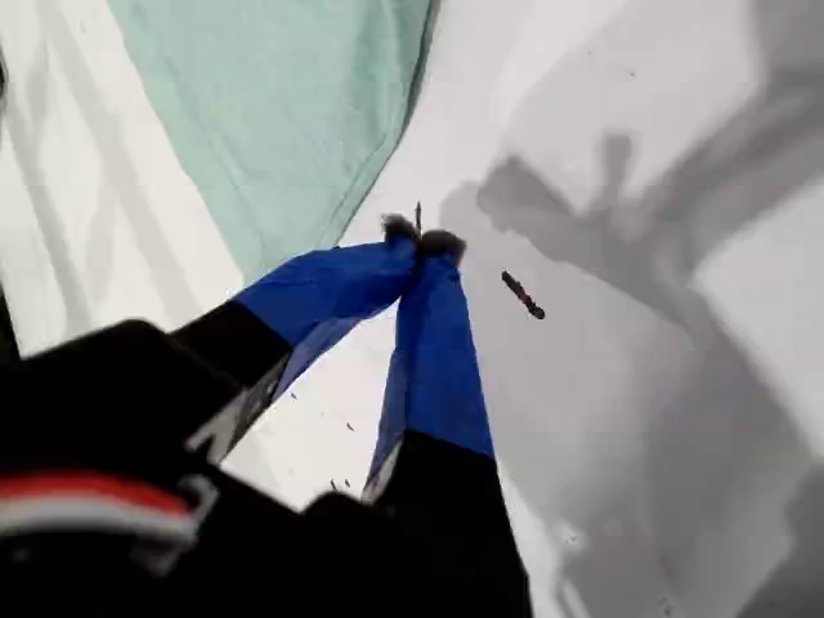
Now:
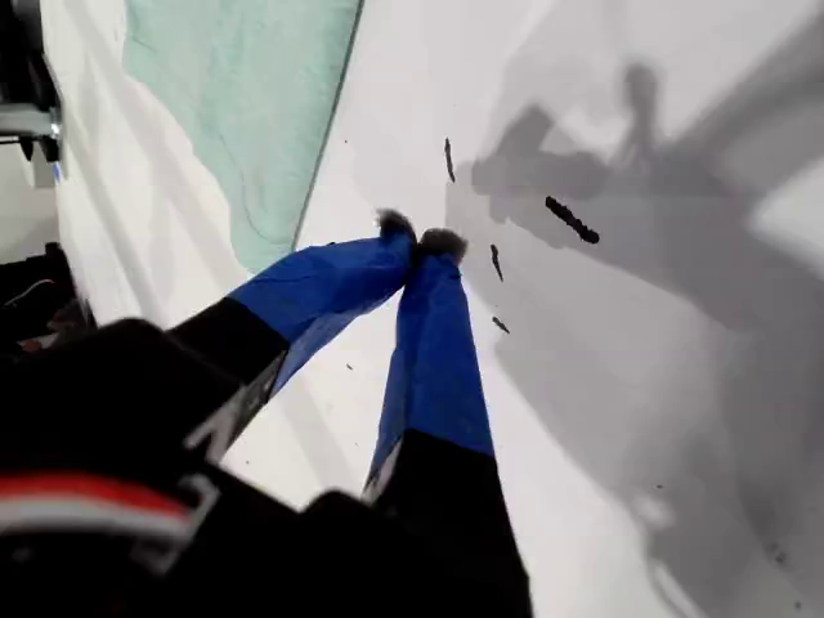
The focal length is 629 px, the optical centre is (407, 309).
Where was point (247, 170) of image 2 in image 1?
[213, 191]
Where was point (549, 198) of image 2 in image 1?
[505, 273]
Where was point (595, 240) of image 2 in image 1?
[541, 316]
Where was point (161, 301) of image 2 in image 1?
[91, 303]
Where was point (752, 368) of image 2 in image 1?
[665, 443]
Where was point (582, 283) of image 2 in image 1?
[530, 350]
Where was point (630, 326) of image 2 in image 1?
[567, 393]
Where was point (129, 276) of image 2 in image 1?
[57, 268]
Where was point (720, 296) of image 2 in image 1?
[645, 379]
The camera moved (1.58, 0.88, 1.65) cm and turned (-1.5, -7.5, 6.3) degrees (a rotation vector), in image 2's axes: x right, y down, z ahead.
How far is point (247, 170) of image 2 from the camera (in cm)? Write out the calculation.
In image 1: (213, 191)
Lens distortion: small
With the camera's turn undone = (213, 191) rotated by (1.5, 7.5, -6.3) degrees = (287, 195)
Shift in x = 287 - 247 = 40 px
Pixels from centre = 287 - 407 = -120 px
Depth = (focal length × move right - pixels from centre × move ahead) / shift = (629 × 1.58 - (-120) × 1.65) / 40 = (993.82 - (-198)) / 40 = 1191.82 / 40 = 29.8 cm
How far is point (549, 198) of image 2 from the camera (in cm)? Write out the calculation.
In image 1: (505, 273)
Lens distortion: small
With the camera's turn undone = (505, 273) rotated by (1.5, 7.5, -6.3) degrees = (586, 240)
Shift in y = 240 - 198 = 42 px
Pixels from centre = 240 - 309 = -69 px
Depth = (focal length × move down - pixels from centre × move ahead) / shift = (629 × 0.88 - (-69) × 1.65) / 42 = (553.52 - (-113.85)) / 42 = 667.37 / 42 = 15.9 cm
